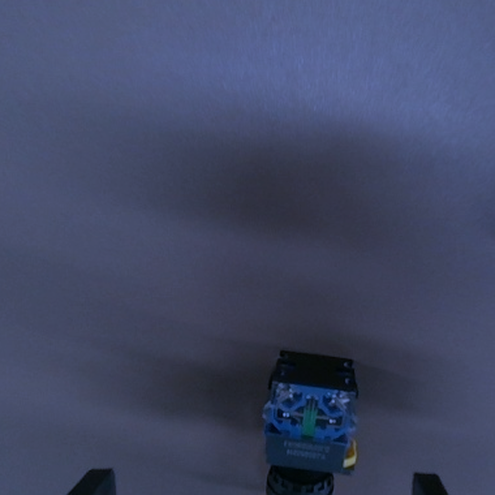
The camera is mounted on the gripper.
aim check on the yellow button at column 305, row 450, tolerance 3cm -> yes
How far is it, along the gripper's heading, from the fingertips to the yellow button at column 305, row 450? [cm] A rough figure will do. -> Approx. 4cm.
